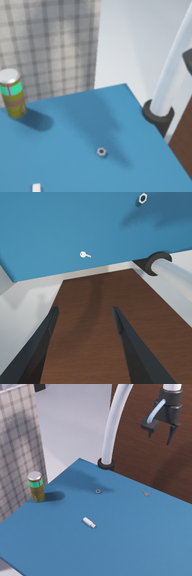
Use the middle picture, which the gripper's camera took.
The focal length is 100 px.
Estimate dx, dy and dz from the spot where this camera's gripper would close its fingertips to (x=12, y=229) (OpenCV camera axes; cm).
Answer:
(-26.1, -22.1, 16.2)

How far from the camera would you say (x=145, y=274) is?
1.143 meters

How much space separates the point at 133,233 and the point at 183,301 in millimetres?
1537

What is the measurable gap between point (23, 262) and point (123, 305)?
1.955 feet

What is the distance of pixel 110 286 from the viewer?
0.857m

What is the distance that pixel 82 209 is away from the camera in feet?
0.918

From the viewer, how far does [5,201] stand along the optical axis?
0.249 meters

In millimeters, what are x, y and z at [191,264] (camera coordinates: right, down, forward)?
(983, -247, 1119)

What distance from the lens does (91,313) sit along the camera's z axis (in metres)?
0.628

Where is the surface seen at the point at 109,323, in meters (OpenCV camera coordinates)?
(0.073, 0.202, 0.551)

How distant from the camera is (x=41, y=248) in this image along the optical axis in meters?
0.326

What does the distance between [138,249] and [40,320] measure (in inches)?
66.14

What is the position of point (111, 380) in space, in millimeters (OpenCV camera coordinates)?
(54, 337, 356)

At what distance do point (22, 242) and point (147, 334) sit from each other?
64.9cm

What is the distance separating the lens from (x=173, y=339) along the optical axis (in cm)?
45.5

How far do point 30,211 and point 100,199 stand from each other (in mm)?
210

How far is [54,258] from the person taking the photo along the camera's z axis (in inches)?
13.74

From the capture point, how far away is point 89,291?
2.729 feet

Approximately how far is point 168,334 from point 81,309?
0.471 meters
